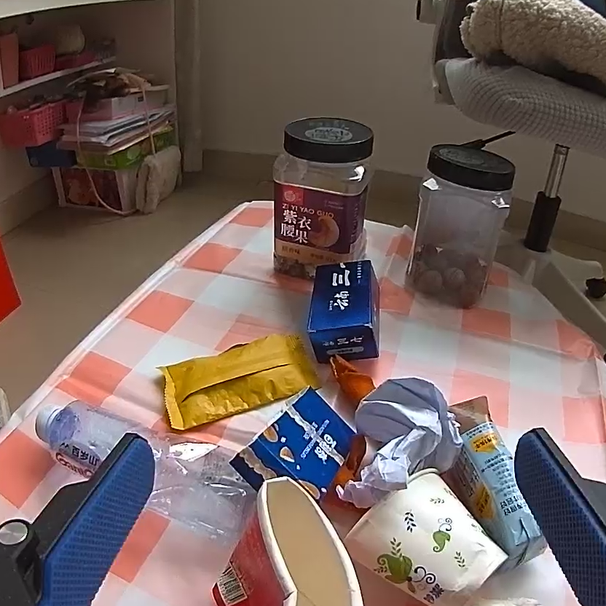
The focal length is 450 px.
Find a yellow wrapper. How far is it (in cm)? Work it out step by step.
Location: (235, 378)
Edges: (162, 402), (309, 358)
Span in the image = sqrt((309 - 162)**2 + (402 - 358)**2) = 153 px
Physical span ~ 13.4 cm
Distance from the camera = focal length * physical span / span in the image = 450 * 13.4 / 153 = 39.4 cm
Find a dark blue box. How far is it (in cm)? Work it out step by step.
Location: (344, 309)
Edges: (308, 312), (377, 310)
Span in the image = sqrt((377 - 308)**2 + (312 - 310)**2) = 69 px
Physical span ~ 6.2 cm
Distance from the camera = focal length * physical span / span in the image = 450 * 6.2 / 69 = 40.4 cm
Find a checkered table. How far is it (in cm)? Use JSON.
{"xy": [490, 341], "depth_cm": 44.3}
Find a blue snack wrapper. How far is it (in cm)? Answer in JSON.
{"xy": [301, 443], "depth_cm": 28.3}
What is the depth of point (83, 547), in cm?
6.9
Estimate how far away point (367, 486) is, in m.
0.249
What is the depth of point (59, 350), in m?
0.764
